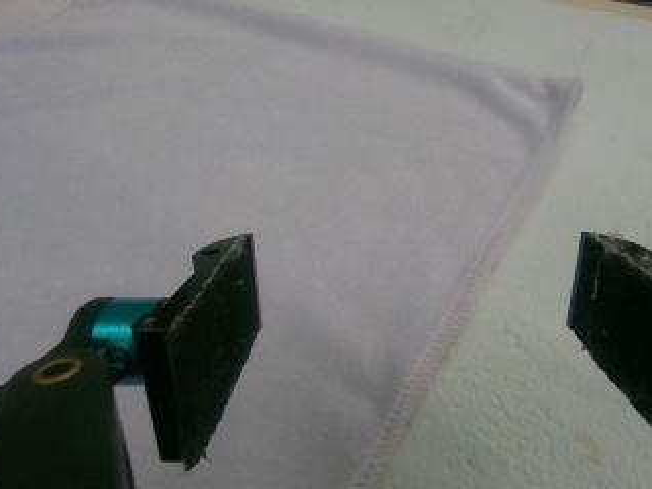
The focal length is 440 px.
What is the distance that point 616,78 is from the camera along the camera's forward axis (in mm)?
250

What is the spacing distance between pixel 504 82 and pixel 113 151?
0.225 m

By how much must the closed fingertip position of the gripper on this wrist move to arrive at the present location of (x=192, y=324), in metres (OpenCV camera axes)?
(-0.042, 0.005, -0.035)

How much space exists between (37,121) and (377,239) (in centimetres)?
21.5

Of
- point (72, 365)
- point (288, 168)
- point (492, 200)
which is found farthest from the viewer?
point (288, 168)

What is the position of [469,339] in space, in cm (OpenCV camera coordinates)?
(5.2, 3.5, 15.7)

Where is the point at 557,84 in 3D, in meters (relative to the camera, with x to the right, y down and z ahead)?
(0.138, -0.096, 0.251)

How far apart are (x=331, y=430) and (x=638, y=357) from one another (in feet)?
0.315

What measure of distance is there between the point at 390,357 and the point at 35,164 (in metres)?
0.211

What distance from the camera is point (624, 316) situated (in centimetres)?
7.8

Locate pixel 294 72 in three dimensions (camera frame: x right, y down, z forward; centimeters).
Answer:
(-1.9, -10.8, 28.0)

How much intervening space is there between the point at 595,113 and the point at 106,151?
0.874ft

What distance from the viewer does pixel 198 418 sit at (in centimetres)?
7.5

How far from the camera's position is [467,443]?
135mm

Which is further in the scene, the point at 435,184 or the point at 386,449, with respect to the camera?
the point at 435,184

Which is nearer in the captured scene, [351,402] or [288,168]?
[351,402]

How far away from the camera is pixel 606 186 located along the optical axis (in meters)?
0.197

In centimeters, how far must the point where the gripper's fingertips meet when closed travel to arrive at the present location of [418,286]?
6.5

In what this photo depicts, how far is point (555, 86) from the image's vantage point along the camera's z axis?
249mm

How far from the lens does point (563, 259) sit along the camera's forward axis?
0.174m

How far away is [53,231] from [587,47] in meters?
0.325

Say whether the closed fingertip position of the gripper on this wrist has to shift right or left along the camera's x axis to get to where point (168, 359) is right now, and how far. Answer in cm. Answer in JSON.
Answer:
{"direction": "left", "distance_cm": 4.3}

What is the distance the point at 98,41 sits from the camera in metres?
0.329

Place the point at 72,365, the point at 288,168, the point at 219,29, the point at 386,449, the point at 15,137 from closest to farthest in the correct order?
the point at 72,365
the point at 386,449
the point at 288,168
the point at 15,137
the point at 219,29

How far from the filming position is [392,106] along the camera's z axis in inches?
9.82

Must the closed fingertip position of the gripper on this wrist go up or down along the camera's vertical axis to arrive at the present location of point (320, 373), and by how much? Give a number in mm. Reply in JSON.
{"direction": "down", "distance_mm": 37}

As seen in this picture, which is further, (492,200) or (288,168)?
(288,168)
